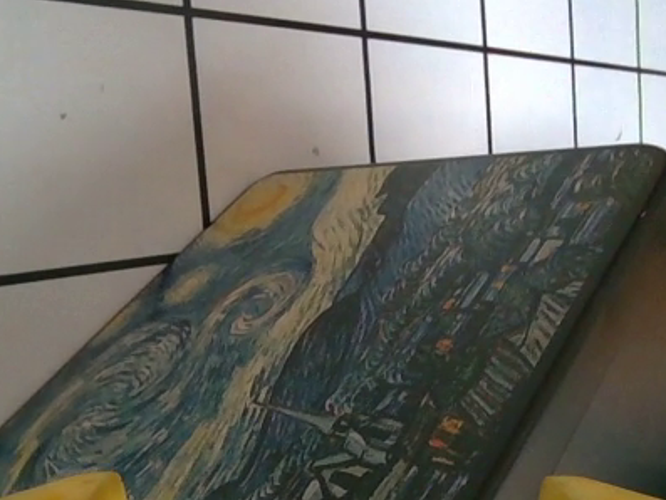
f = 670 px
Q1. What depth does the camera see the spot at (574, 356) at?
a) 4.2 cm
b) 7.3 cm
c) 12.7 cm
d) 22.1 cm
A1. c

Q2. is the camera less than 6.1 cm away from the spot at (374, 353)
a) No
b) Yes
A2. a

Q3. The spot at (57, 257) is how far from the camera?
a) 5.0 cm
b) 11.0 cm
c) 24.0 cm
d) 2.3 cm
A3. c

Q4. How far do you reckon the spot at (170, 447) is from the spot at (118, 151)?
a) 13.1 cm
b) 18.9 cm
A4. a

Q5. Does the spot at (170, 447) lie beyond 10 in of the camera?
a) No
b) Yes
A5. a

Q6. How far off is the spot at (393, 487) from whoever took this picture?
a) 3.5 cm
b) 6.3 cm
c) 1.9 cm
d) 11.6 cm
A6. d

